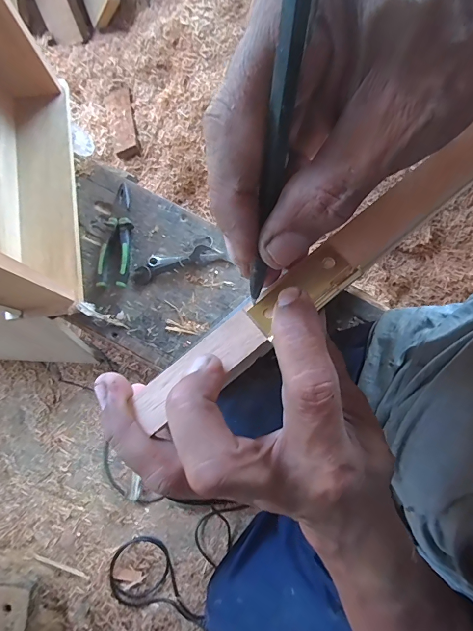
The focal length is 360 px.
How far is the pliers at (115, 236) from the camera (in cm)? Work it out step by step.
Edge pixels: (125, 182), (114, 284)
Actual span across the line of sight ≈ 16.4 cm
Span in the image = sqrt((125 - 114)^2 + (284 - 182)^2) = 103 px
Depth = focal length * actual span / span in the image = 360 * 16.4 / 103 = 57.3 cm
